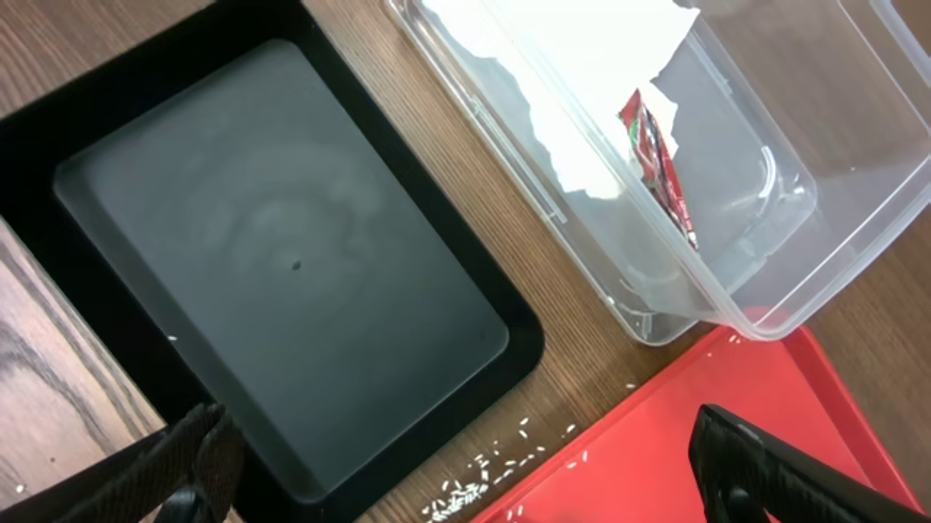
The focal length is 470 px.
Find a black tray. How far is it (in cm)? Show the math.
Position in the image: (234, 100)
Edge pixels: (115, 61), (418, 463)
Size in the image = √((418 − 115)² + (463 − 61)²) = 503 px
True size ≈ 29.1 cm
Depth = focal length × true size ÷ size in the image = 470 × 29.1 ÷ 503 = 27.2 cm
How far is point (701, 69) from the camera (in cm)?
35.1
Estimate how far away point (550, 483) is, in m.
0.305
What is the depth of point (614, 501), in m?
0.312
